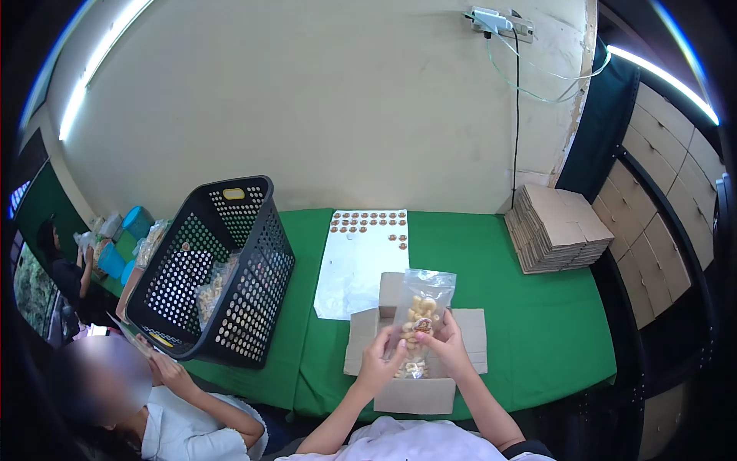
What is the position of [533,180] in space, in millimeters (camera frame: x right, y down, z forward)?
(669, -224, 798)

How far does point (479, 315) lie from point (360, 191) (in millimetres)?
645

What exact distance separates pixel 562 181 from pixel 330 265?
3.480ft

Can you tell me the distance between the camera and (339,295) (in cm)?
76.9

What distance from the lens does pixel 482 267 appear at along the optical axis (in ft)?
2.67

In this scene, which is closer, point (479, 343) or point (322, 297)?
point (479, 343)

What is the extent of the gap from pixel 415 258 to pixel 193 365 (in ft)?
2.74

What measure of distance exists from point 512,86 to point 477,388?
2.565ft

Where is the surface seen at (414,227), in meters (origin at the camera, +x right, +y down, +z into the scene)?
(0.172, -0.029, 0.955)

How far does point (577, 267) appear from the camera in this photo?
2.472ft

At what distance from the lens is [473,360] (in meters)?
0.53

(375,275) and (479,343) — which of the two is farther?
(375,275)

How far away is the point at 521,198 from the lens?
0.83 meters

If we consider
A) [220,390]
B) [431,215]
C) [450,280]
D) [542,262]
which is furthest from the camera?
[431,215]

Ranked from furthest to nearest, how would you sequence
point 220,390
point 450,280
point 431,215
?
point 431,215
point 220,390
point 450,280

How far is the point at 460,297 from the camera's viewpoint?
0.74 metres

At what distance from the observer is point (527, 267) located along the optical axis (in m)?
0.77

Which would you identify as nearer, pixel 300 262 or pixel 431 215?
pixel 300 262

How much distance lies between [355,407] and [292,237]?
755 millimetres

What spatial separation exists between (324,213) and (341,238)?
0.17 metres

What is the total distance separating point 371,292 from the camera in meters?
0.77

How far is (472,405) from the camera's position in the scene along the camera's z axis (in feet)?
1.00

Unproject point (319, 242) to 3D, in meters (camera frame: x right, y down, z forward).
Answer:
(-0.210, 0.032, 0.925)
